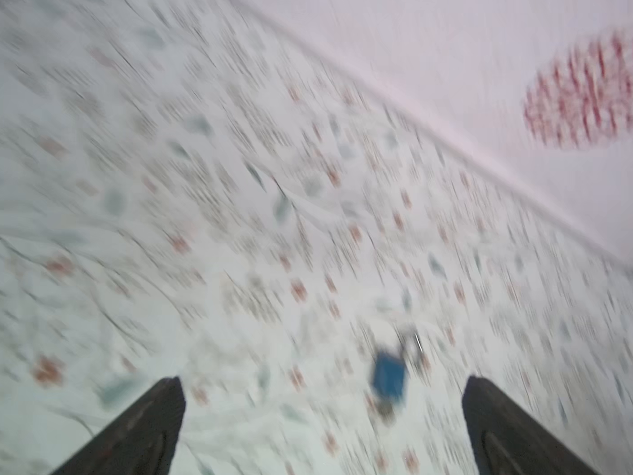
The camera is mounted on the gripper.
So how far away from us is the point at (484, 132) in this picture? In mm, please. Maybe 526 mm.
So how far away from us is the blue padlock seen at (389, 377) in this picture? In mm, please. Maybe 324 mm.
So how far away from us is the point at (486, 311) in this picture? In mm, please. Maybe 431 mm.
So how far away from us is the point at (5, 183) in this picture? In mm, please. Maybe 260 mm.
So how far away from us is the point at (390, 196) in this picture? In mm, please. Maybe 430 mm.
